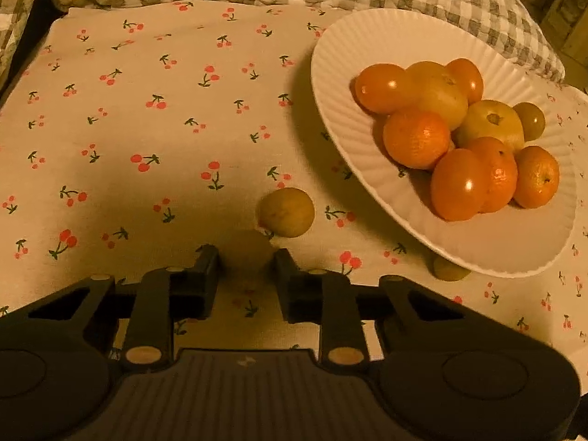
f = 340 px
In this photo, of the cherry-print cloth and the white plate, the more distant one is the cherry-print cloth.
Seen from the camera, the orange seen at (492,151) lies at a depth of 14.7 cm.
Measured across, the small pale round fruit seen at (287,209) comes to 2.7 cm.
